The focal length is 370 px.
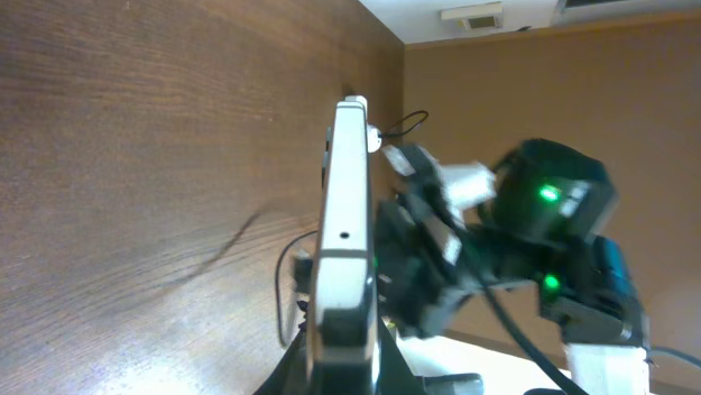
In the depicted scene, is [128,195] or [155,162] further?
[155,162]

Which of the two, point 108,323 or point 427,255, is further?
point 108,323

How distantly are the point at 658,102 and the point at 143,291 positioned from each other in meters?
1.06

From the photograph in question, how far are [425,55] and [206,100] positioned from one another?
803mm

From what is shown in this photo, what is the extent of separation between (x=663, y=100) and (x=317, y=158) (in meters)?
0.81

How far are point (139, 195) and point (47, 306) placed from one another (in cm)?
10.4

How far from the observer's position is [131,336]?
31.7 cm

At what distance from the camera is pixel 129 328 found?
0.31 m

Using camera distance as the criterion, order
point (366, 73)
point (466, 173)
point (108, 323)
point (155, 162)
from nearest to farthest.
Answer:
point (466, 173) → point (108, 323) → point (155, 162) → point (366, 73)

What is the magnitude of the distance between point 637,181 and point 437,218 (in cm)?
84.9

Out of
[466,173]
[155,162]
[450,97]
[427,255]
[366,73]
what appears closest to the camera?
[466,173]

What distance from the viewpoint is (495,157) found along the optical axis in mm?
968

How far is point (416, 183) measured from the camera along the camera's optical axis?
0.740ft

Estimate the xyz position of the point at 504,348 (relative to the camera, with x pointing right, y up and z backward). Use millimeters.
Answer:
(427, -419, -1001)

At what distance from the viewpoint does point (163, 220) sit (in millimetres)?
340

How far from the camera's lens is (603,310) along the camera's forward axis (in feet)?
0.86

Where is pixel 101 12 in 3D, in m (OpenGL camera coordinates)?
(-0.192, 0.142, -0.280)

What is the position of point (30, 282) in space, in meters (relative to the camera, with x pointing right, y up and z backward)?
(-0.218, -0.058, -0.246)

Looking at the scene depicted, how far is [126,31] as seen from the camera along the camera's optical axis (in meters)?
0.30

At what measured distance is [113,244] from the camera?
0.977ft

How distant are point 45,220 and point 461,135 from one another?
3.056 feet

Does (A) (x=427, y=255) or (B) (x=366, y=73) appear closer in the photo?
(A) (x=427, y=255)

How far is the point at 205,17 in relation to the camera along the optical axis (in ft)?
1.22
